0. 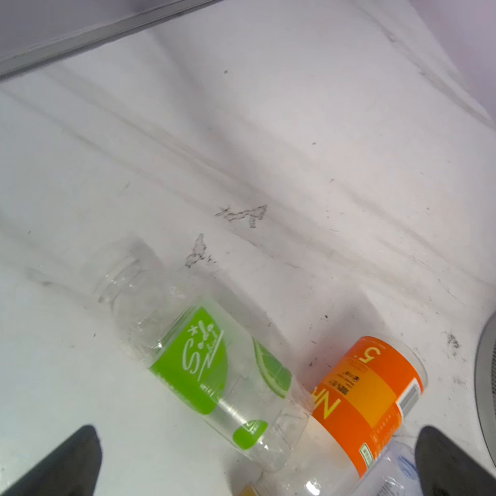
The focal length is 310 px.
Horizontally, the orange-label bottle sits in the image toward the right.
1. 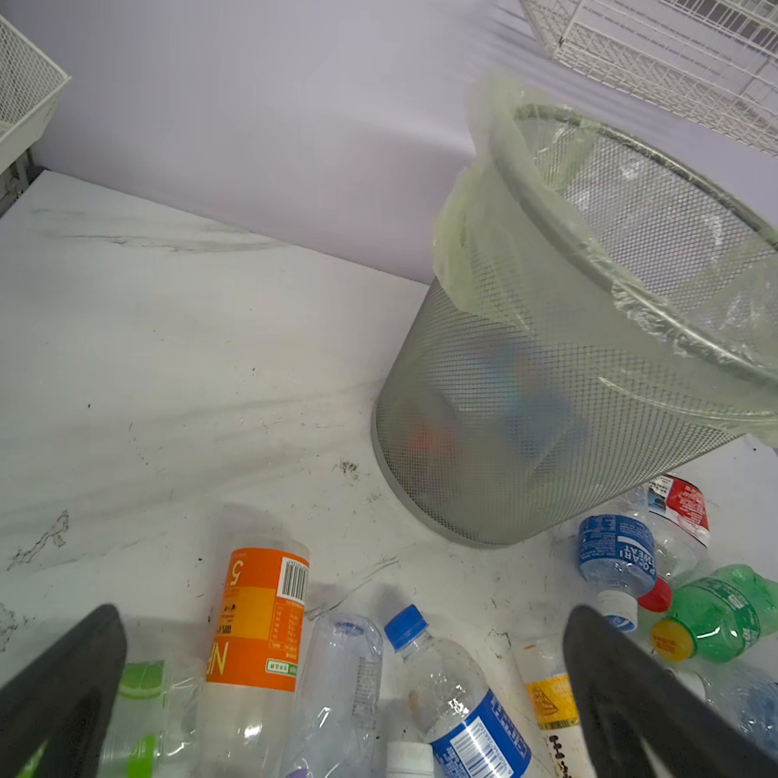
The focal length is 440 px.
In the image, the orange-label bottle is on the left.
